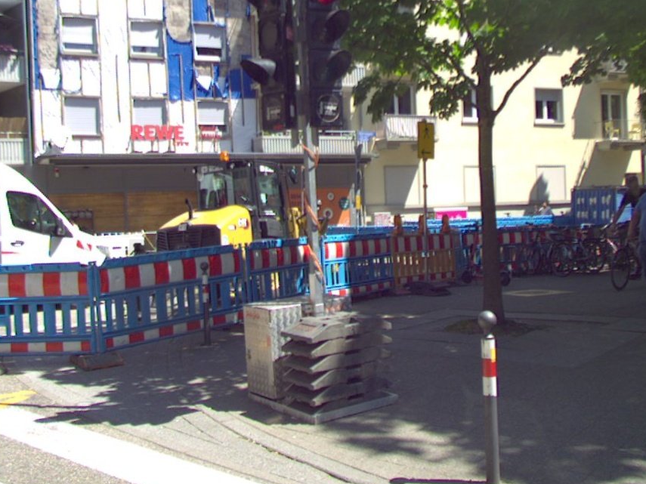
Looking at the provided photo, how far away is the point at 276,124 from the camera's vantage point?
99.4ft

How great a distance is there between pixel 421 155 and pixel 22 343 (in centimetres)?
2382

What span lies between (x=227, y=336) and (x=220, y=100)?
20075 millimetres

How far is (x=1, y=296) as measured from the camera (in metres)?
7.88

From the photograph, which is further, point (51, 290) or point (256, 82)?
point (256, 82)

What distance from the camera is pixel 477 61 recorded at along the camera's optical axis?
29.1 feet

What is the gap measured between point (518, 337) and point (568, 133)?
2891 centimetres

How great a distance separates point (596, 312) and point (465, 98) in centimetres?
365

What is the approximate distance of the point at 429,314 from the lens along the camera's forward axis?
1056 cm

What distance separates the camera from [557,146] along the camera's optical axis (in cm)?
3469

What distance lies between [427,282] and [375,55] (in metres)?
8.26

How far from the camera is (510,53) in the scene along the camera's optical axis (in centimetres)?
836

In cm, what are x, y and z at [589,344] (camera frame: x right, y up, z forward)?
(267, -100, 777)

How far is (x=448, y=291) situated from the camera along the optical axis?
12.8m

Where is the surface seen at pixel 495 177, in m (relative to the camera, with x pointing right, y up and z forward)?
(7.48, 2.74, 33.30)

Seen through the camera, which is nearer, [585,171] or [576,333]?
[576,333]

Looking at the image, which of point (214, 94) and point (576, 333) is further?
point (214, 94)

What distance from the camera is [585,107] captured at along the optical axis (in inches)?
1395

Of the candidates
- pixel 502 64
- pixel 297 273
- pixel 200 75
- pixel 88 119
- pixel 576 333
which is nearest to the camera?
pixel 576 333

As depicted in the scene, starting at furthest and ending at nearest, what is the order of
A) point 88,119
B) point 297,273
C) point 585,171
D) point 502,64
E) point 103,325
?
1. point 585,171
2. point 88,119
3. point 103,325
4. point 297,273
5. point 502,64

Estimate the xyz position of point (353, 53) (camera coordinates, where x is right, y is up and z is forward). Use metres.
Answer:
(0.21, 1.27, 5.20)

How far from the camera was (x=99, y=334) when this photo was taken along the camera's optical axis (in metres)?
10.5

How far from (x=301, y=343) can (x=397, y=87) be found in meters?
24.4
